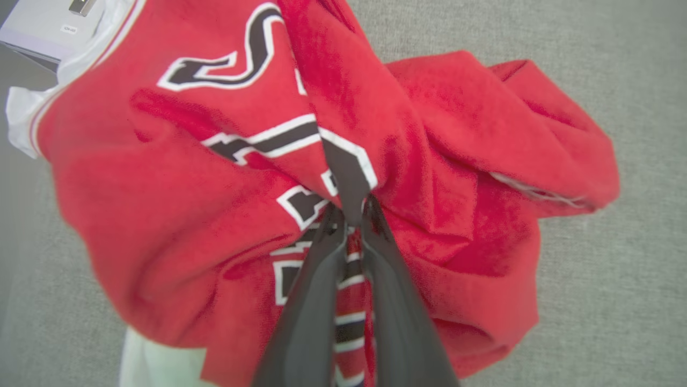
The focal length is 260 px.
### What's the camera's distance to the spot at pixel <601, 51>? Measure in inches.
5.2

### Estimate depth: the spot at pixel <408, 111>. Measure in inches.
3.4

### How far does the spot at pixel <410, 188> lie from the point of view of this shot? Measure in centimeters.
9.3

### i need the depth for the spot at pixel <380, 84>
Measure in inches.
3.5

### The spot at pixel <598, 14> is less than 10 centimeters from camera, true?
no

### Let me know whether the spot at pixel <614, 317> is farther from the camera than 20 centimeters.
no

